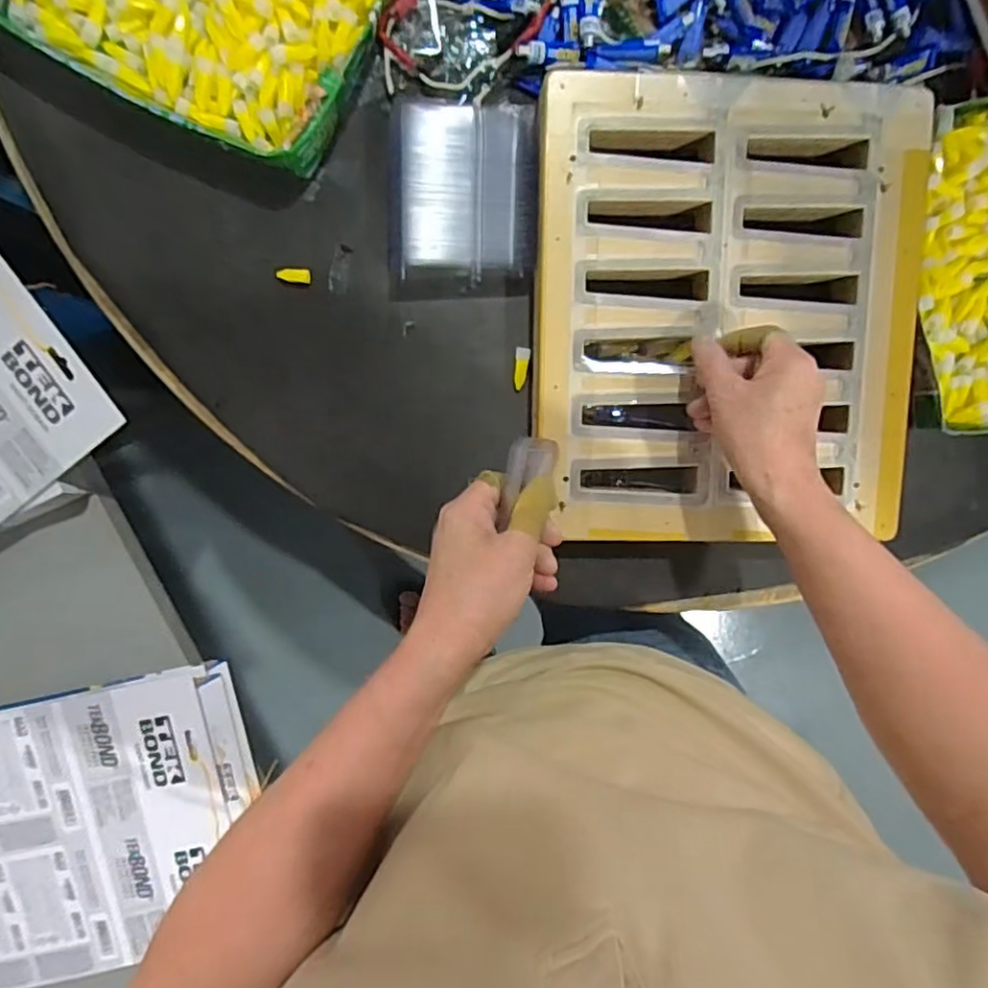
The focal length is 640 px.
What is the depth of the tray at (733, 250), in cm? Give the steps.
Edges: (733, 75), (733, 543)
Real size ≈ 35.9 cm
Size in pixels = 543 - 75 = 468 px
Distance from the camera = focal length * real size / size in pixels = 640 * 35.9 / 468 = 49.1 cm
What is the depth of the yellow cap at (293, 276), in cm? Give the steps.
Edges: (275, 275), (311, 277)
Real size ≈ 2.8 cm
Size in pixels = sqrt((311 - 275)^2 + (277 - 275)^2) = 36 px
Distance from the camera = focal length * real size / size in pixels = 640 * 2.8 / 36 = 49.8 cm
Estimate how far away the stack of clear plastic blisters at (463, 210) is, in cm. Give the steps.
Edges: (463, 105), (463, 296)
Real size ≈ 14.4 cm
Size in pixels = 296 - 105 = 191 px
Distance from the camera = focal length * real size / size in pixels = 640 * 14.4 / 191 = 48.3 cm
